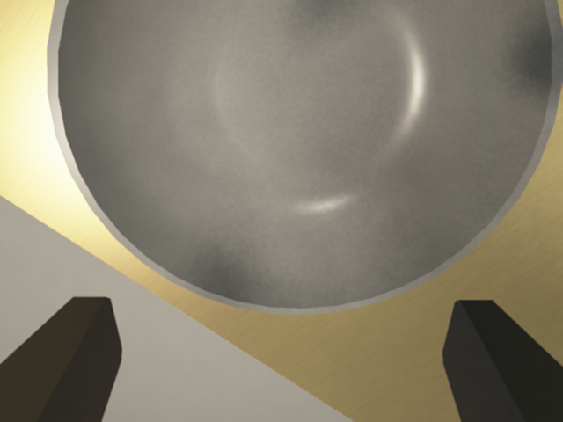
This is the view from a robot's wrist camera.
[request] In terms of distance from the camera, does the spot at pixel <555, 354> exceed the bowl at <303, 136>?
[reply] yes
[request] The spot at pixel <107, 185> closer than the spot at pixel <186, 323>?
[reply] yes
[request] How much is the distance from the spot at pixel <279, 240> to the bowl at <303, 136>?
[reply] 4.0 cm
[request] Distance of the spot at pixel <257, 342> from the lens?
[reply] 23.4 cm
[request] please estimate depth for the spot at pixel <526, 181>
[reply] 14.7 cm
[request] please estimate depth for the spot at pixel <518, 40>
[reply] 13.4 cm
